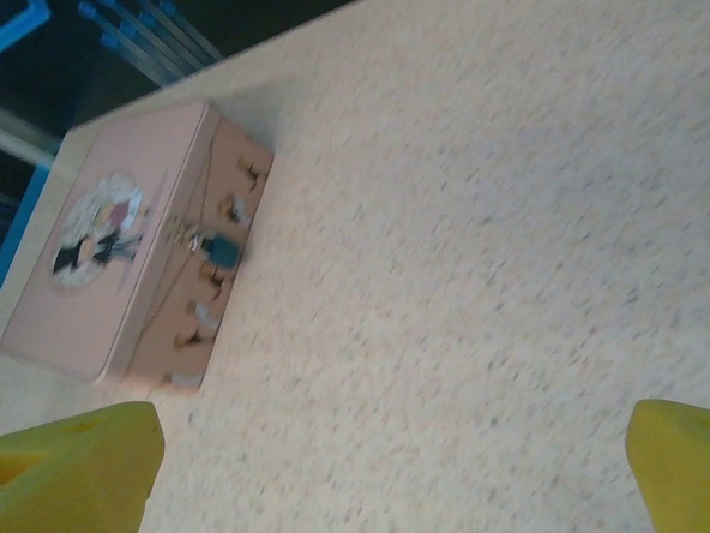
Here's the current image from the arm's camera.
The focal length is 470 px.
Ignoring the half of the frame that the cartoon lid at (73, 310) is in, which half remains to look at, right or left?
A) right
B) left
A
Is a left pan the correct fix for the cartoon lid being off-centre?
A) yes
B) no
A
A card covers exactly one half of the image, right or left. Which half must it be if the pink box at (121, 304) is hidden?
A) left
B) right
A
